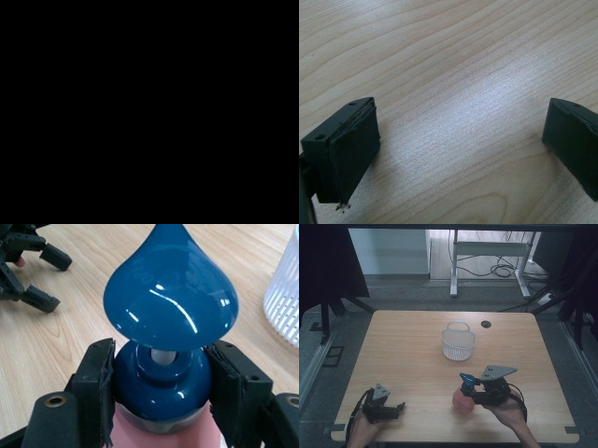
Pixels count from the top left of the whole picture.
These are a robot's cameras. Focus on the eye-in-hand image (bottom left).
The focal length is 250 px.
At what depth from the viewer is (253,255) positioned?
1.240 feet

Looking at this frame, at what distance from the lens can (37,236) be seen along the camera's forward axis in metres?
0.334

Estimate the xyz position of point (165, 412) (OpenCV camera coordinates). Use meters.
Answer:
(0.005, 0.023, 0.075)

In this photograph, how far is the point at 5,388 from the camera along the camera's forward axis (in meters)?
0.248

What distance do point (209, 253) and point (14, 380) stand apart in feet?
1.036

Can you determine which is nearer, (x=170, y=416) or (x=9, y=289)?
(x=170, y=416)

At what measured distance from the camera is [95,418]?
7.0 cm

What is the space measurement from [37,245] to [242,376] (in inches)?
13.60

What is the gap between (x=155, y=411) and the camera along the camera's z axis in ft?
0.247

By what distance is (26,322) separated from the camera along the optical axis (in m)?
0.305

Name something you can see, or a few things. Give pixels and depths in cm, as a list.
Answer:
- blue collar (159,379): 7.3 cm

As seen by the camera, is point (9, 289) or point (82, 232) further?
point (82, 232)

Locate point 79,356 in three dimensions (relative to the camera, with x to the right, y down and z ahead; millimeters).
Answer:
(-78, 22, 272)

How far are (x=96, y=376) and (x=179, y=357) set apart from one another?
1.00 inches

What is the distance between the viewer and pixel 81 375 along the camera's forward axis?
73 millimetres

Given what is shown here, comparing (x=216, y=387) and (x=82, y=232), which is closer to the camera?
(x=216, y=387)

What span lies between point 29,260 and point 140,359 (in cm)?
38.4

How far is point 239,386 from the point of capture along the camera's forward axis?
0.073 meters
